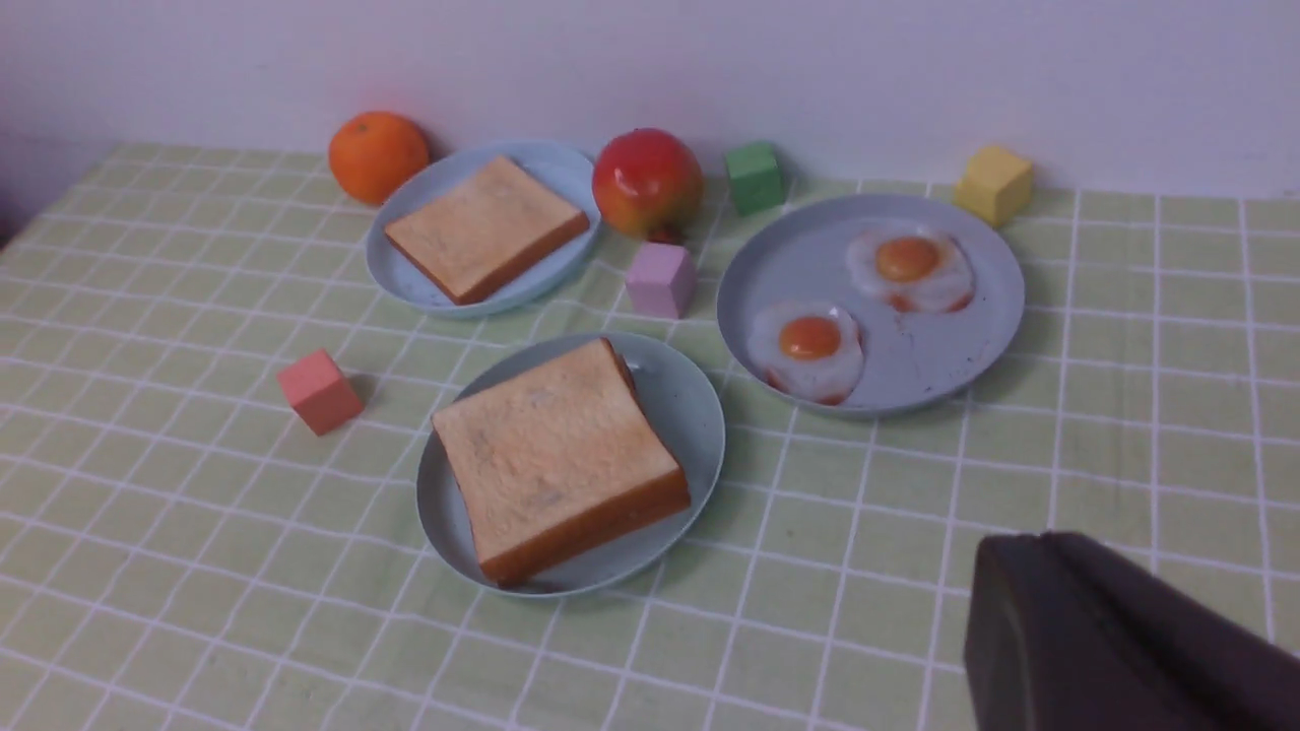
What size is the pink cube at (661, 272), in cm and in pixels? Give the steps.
Actual size ≈ 4.8 cm
Edge pixels: (656, 315), (665, 244)
Size in the image = √((665 − 656)² + (315 − 244)²) = 72 px
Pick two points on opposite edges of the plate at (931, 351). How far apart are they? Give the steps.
Actual size ≈ 18.5 cm
Edge pixels: (717, 306), (1024, 306)
Size in the image = 1024 − 717 = 307 px
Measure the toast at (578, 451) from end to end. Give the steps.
Actual size ≈ 11.0 cm
Edge pixels: (465, 502), (647, 421)
Size in the image = √((647 − 465)² + (502 − 421)²) = 199 px
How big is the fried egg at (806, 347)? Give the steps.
Actual size ≈ 7.4 cm
Edge pixels: (750, 333), (863, 362)
Size in the image = √((863 − 750)² + (362 − 333)²) = 117 px
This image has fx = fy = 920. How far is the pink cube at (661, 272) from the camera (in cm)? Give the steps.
Depth = focal length × actual size / size in the image = 920 × 4.8 / 72 = 61.3 cm
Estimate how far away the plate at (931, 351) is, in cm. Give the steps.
Depth = focal length × actual size / size in the image = 920 × 18.5 / 307 = 55.4 cm
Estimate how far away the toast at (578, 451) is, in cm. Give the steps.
Depth = focal length × actual size / size in the image = 920 × 11.0 / 199 = 50.9 cm
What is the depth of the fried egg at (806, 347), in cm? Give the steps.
Depth = focal length × actual size / size in the image = 920 × 7.4 / 117 = 58.2 cm
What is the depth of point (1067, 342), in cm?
53.7
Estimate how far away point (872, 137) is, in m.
0.641
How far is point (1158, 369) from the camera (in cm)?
51.3
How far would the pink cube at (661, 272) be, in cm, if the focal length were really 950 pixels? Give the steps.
Depth = focal length × actual size / size in the image = 950 × 4.8 / 72 = 63.3 cm
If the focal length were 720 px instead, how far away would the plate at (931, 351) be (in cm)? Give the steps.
Depth = focal length × actual size / size in the image = 720 × 18.5 / 307 = 43.4 cm
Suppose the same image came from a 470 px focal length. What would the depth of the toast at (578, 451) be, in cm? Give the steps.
Depth = focal length × actual size / size in the image = 470 × 11.0 / 199 = 26.0 cm
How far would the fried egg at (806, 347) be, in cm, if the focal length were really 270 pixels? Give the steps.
Depth = focal length × actual size / size in the image = 270 × 7.4 / 117 = 17.1 cm
